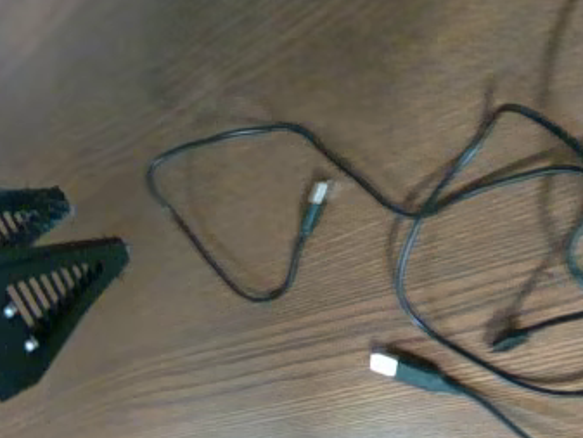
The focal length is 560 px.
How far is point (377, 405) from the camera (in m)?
0.328
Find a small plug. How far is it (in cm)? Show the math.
Position in the image: (403, 366)
Opposite edges: (370, 356), (460, 386)
Size in pixels = √((460 − 370)² + (386 − 356)²) = 95 px
Actual size ≈ 5.3 cm
Distance = focal length × actual size / size in pixels = 560 × 5.3 / 95 = 31.2 cm
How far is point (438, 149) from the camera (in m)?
0.275
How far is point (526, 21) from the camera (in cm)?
24.4
